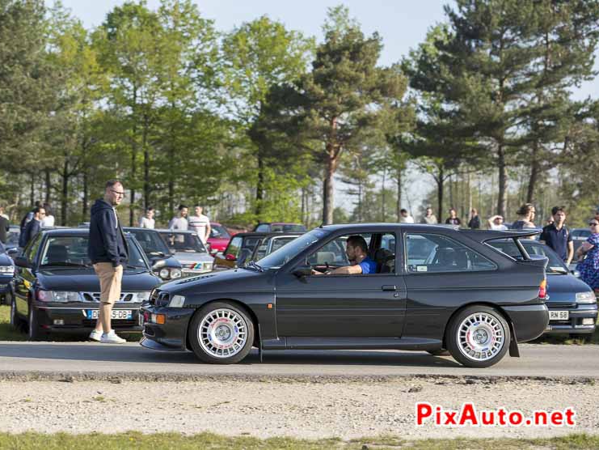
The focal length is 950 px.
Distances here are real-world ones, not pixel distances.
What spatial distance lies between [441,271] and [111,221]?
3959mm

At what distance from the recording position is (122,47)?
178 ft

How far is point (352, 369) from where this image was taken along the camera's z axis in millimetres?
10181

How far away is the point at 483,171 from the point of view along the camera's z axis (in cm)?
5555

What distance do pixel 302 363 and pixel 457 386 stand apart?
1.95m

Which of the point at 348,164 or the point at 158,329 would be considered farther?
the point at 348,164

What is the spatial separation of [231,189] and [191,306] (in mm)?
67900

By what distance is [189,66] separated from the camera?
183 ft

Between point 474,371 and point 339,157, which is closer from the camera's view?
point 474,371

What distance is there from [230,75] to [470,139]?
14.9m

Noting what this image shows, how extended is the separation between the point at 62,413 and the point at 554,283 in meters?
8.28

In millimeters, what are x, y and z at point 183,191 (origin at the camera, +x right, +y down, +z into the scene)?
(-6930, -2011, 57048)

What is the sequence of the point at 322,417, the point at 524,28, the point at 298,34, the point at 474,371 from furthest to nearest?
1. the point at 298,34
2. the point at 524,28
3. the point at 474,371
4. the point at 322,417

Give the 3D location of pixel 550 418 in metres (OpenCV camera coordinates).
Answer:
(2.06, 1.59, 7.84)

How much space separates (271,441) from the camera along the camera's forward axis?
673 centimetres

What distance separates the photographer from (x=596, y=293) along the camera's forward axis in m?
16.4

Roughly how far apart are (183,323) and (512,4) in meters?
42.2

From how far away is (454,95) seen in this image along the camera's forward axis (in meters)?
48.0

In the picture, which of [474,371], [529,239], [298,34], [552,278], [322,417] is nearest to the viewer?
[322,417]

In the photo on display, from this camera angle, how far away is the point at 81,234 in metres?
14.0

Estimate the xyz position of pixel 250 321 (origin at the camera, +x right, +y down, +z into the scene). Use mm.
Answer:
(-509, 1013, 9983)

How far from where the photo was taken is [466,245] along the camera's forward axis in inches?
412

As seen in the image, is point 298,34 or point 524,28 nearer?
point 524,28
